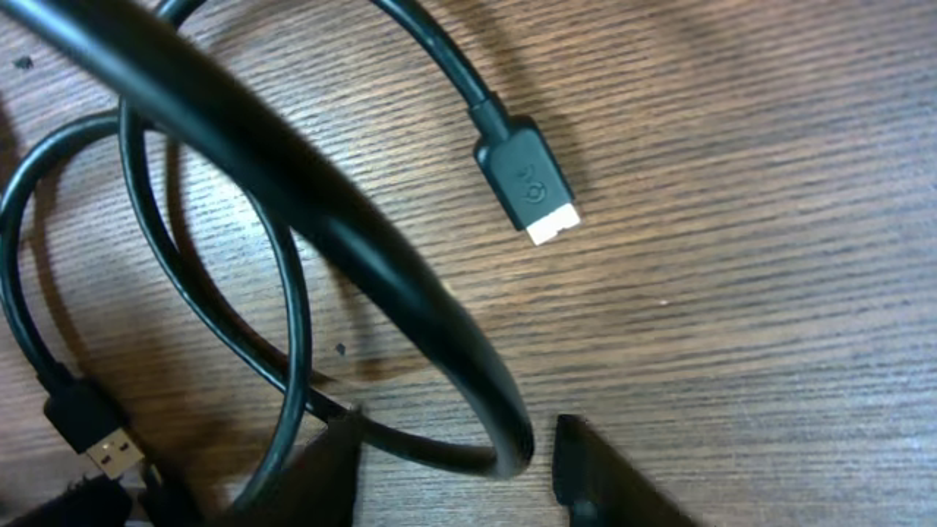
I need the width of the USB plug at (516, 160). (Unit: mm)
Roughly 15 mm.
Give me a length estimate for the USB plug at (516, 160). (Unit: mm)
Roughly 33 mm.
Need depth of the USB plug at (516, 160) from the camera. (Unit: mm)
Roughly 104 mm.
